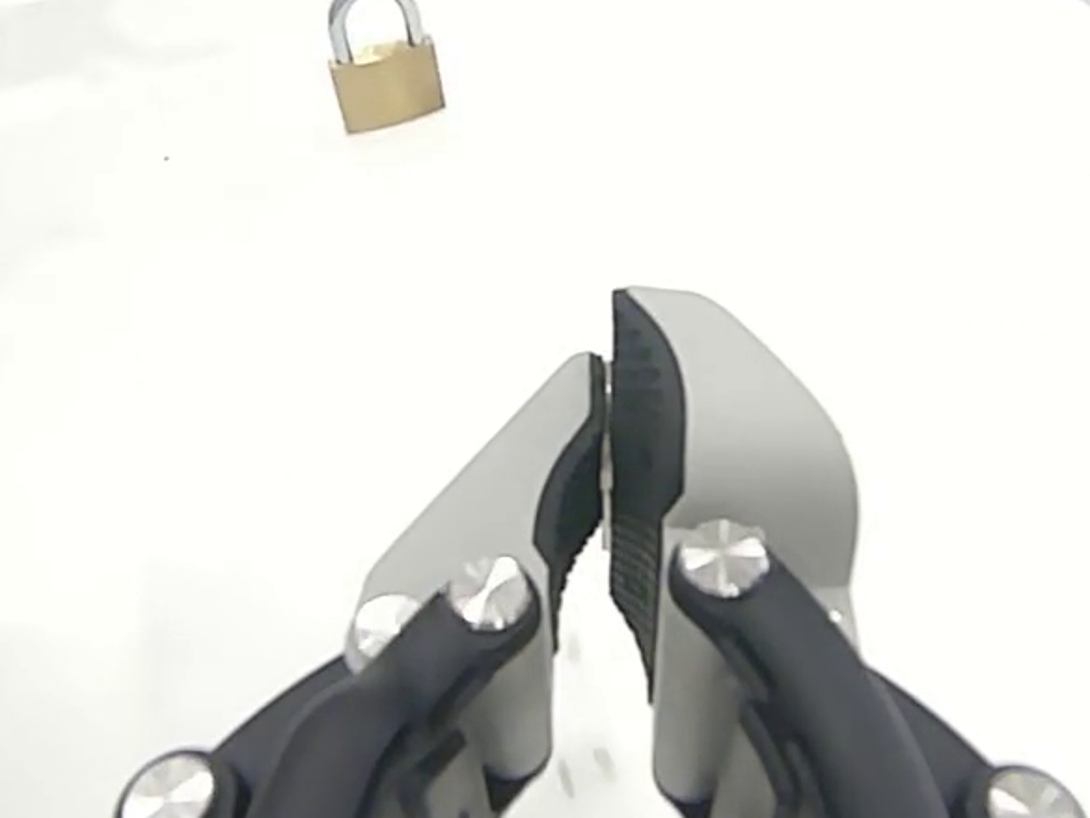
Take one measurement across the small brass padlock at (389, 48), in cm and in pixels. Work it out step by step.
Physical size ~ 4.2 cm
Edge pixels: (332, 62), (430, 40)
Apparent size = sqrt((430 - 332)**2 + (62 - 40)**2) = 100 px
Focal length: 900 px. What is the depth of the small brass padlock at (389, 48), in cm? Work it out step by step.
Distance from the camera = focal length * physical size / apparent size = 900 * 4.2 / 100 = 37.8 cm
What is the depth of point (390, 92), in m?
0.382
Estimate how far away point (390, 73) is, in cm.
37.8
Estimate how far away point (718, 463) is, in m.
0.097
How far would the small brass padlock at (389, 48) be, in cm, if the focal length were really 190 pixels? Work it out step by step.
Distance from the camera = focal length * physical size / apparent size = 190 * 4.2 / 100 = 8.0 cm
